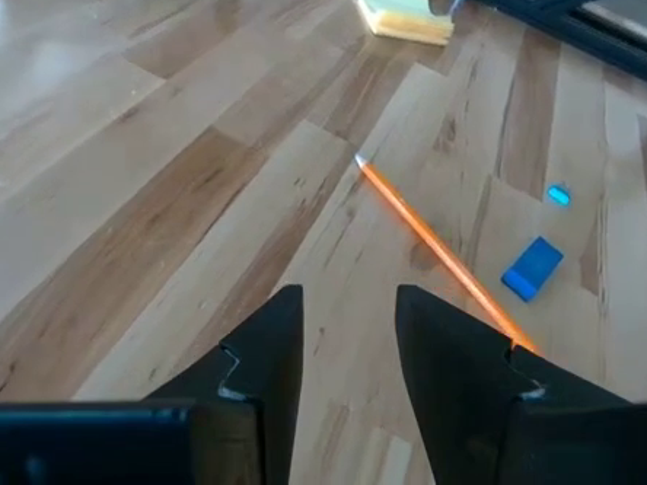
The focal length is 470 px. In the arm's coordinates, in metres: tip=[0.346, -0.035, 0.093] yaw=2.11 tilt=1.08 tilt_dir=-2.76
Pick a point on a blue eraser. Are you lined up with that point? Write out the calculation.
Blue eraser: pixel (534, 267)
Spot straight below the gripper: (266, 447)
Gap right in the image ≈ 0.156 m
Gap up in the image ≈ 0.113 m
Image right, in the arm's axes = (cos(yaw), sin(yaw)) = (cos(2.11), sin(2.11)) = (-0.513, 0.858)
Image up, in the arm's axes = (-sin(yaw), cos(yaw)) = (-0.858, -0.513)
Move = gap right × image right + gap up × image up = 0.156 × (-0.513, 0.858) + 0.113 × (-0.858, -0.513) = (-0.177, 0.076) m
New position = tip + move = (0.346, -0.035) + (-0.177, 0.076) = (0.169, 0.041) m
Length of the move = √((-0.177)² + 0.076²) = 0.193 m
Lined up (within 0.02 m)? 0.193 ≥ 0.02, so no
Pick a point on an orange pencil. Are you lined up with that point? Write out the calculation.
Orange pencil: pixel (462, 275)
Spot straight below the gripper: (266, 447)
Gap right in the image ≈ 0.107 m
Gap up in the image ≈ 0.099 m
Image right, in the arm's axes = (cos(yaw), sin(yaw)) = (cos(2.11), sin(2.11)) = (-0.513, 0.858)
Image up, in the arm's axes = (-sin(yaw), cos(yaw)) = (-0.858, -0.513)
Move = gap right × image right + gap up × image up = 0.107 × (-0.513, 0.858) + 0.099 × (-0.858, -0.513) = (-0.140, 0.041) m
New position = tip + move = (0.346, -0.035) + (-0.140, 0.041) = (0.206, 0.006) m
Length of the move = √((-0.140)² + 0.041²) = 0.146 m
Lined up (within 0.02 m)? 0.146 ≥ 0.02, so no
